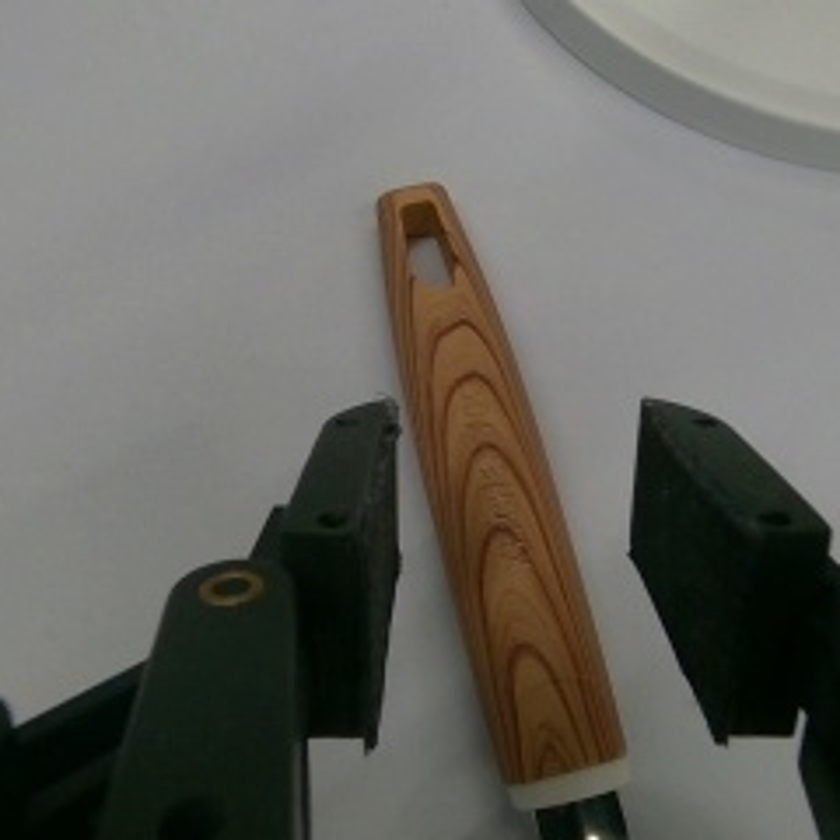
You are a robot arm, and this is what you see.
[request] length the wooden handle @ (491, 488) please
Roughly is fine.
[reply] 5 inches
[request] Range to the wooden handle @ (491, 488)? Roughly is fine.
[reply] 5 inches
